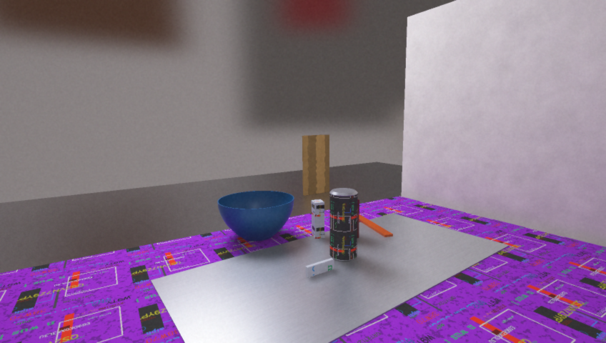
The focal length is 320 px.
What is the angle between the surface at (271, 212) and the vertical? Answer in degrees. 7
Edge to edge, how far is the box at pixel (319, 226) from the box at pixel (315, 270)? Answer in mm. 148
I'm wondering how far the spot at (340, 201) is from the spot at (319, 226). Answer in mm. 159
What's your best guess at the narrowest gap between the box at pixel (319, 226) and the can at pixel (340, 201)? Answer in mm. 81
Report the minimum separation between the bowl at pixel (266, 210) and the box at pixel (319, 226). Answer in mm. 40
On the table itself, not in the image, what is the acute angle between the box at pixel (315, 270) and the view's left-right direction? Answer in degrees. 34
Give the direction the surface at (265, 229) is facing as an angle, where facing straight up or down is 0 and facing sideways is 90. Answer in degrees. 55
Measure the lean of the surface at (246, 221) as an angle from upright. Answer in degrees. 19
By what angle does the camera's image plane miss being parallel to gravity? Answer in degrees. 9
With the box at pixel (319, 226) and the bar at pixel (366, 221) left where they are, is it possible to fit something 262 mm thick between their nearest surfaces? no
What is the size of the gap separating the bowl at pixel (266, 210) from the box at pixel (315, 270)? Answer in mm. 155
